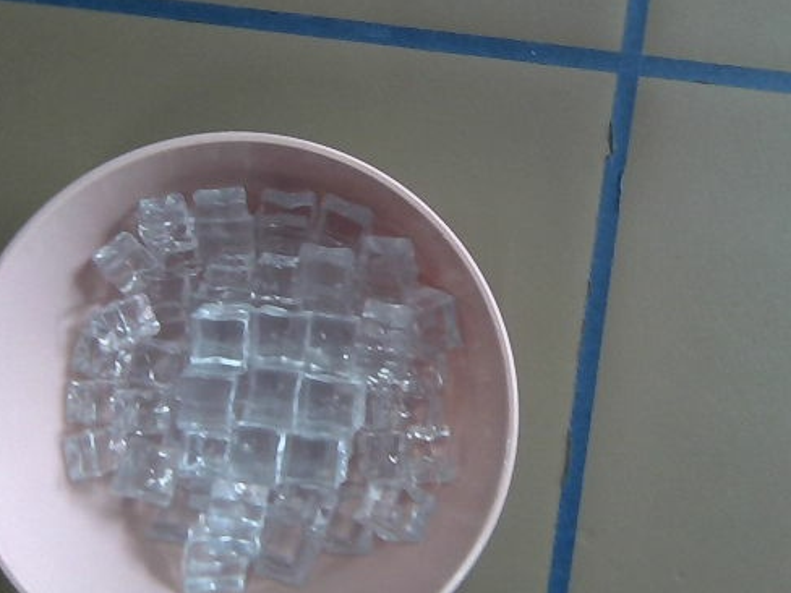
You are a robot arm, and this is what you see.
> Does the ice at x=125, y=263 measure over 0.01 m across?
Yes.
> Taking the ice as the starting point, is the pink bowl at x=64, y=541 up or down in the frame?
down
